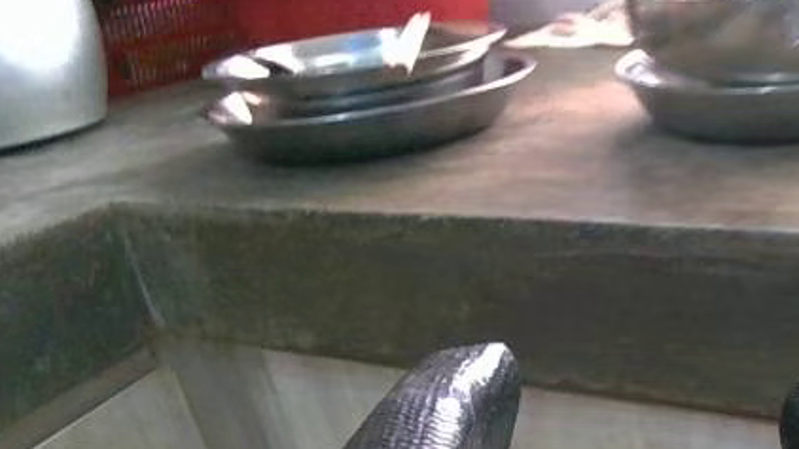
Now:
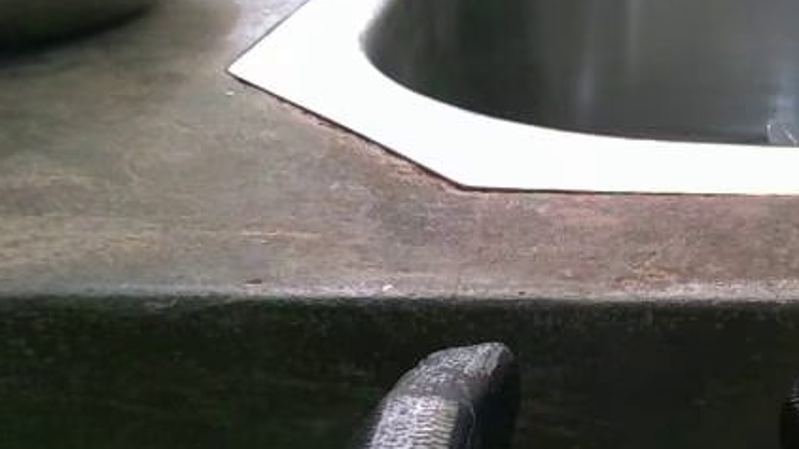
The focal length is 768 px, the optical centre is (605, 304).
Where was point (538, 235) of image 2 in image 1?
out of view
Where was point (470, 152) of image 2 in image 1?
out of view
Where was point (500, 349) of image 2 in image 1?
on the gripper
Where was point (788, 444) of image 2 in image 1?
on the gripper
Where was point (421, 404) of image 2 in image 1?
on the gripper
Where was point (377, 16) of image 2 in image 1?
out of view
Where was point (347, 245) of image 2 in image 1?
out of view
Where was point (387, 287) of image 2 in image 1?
out of view
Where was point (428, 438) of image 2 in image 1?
on the gripper
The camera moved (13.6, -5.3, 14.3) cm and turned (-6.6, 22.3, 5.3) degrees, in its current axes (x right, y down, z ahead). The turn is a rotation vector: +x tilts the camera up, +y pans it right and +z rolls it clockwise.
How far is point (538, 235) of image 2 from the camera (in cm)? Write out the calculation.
Same point in image 1: out of view, so can't triangulate
Depth ≈ 13.6 cm
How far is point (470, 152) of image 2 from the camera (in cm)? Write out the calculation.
Same point in image 1: out of view, so can't triangulate
Depth ≈ 16.5 cm
